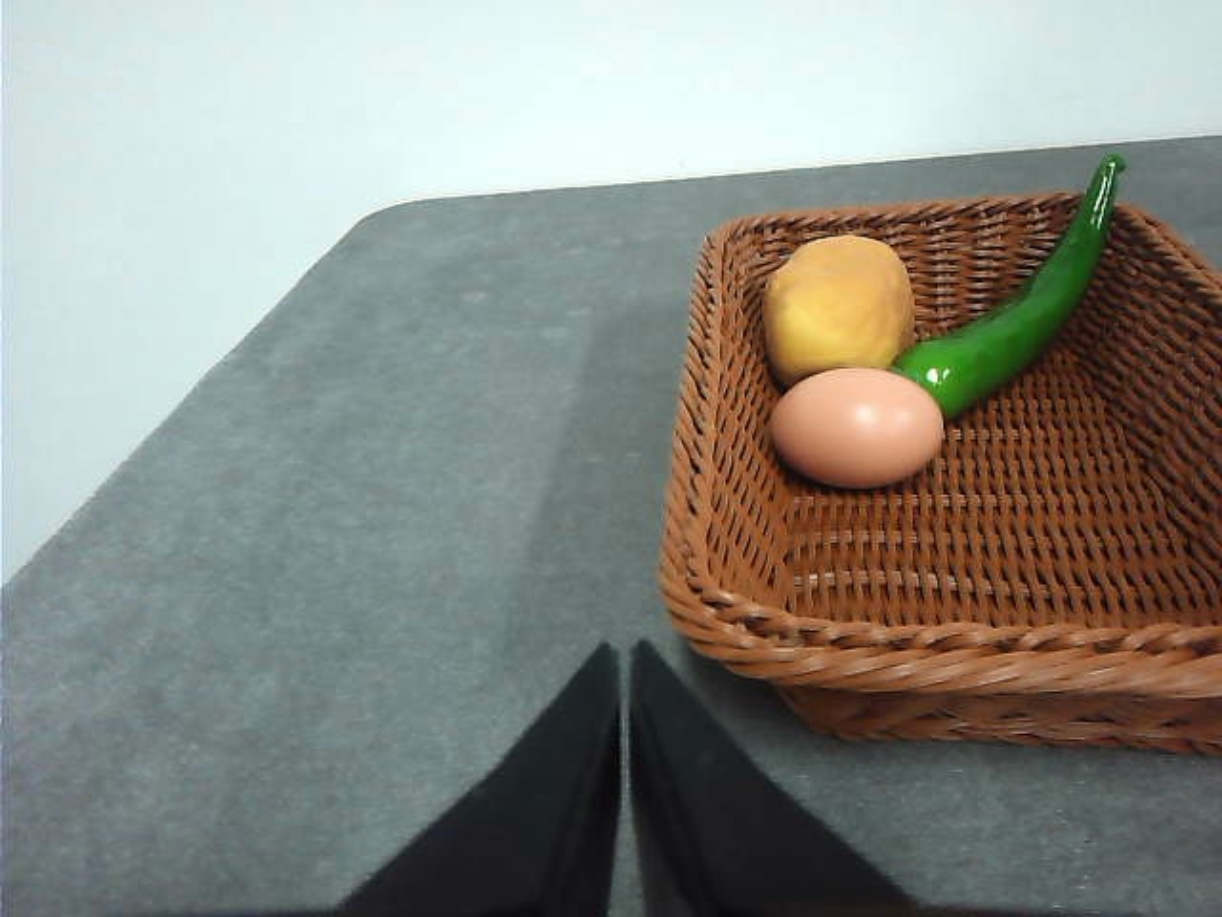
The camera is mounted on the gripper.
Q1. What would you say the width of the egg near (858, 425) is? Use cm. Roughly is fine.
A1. 4 centimetres.

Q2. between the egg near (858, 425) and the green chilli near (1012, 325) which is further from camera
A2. The green chilli.

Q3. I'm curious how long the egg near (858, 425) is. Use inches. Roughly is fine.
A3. 2 inches.

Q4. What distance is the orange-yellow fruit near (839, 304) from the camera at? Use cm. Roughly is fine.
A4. 34 centimetres.

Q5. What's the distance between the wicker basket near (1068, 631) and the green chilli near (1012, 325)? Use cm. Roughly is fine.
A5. 19 centimetres.

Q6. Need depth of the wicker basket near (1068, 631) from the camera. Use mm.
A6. 189 millimetres.

